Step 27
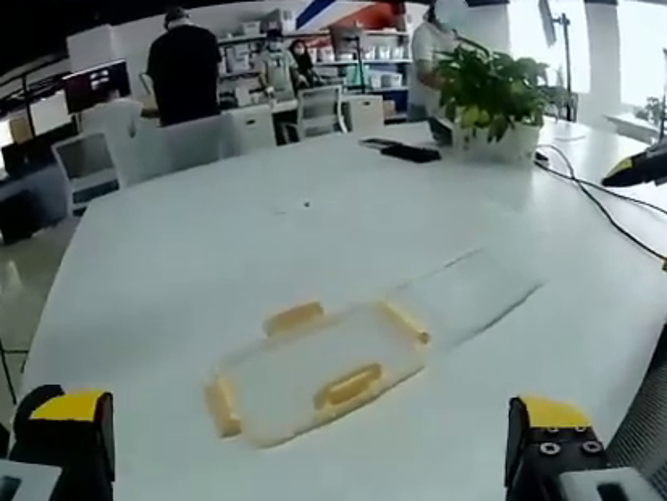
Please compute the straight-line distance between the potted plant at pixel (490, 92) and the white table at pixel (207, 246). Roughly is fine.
74 centimetres

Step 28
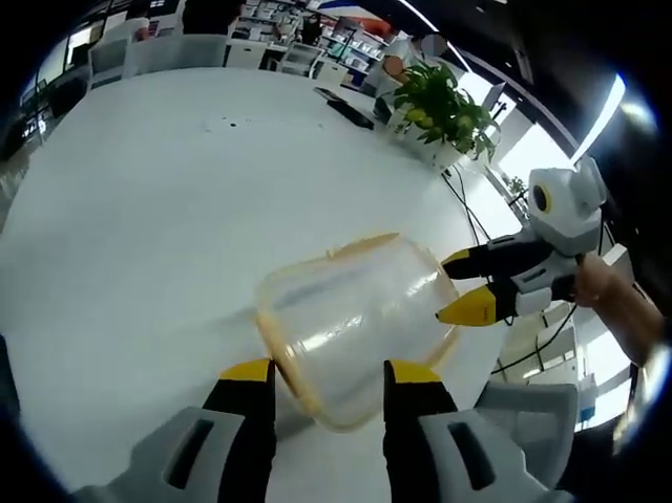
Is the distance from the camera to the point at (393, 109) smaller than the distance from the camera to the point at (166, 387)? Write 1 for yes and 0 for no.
0

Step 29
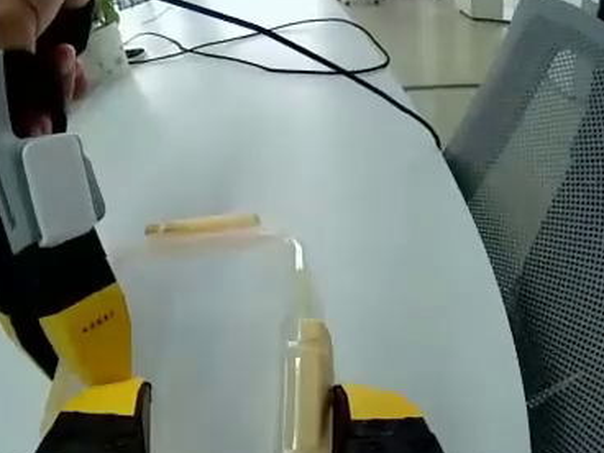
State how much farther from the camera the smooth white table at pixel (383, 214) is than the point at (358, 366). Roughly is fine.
7 centimetres

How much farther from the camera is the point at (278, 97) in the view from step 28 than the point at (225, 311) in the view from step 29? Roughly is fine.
26 centimetres

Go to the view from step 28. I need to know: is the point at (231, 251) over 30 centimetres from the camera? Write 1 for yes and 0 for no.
0

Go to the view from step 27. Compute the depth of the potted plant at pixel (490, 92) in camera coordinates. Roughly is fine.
72 centimetres

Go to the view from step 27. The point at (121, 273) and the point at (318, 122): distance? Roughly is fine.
306 centimetres

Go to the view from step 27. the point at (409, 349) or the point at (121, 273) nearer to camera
The point at (409, 349)

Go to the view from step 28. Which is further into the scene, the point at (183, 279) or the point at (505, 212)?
The point at (505, 212)

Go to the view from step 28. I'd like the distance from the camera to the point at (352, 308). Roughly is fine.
19 centimetres

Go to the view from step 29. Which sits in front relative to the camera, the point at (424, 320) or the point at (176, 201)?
The point at (424, 320)

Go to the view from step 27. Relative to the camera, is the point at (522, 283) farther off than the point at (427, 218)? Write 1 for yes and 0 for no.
0

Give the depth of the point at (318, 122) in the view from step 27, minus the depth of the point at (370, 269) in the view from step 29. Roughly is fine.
299 centimetres

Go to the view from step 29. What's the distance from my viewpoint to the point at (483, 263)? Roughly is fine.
22 centimetres

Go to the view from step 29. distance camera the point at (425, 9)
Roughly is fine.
304 centimetres

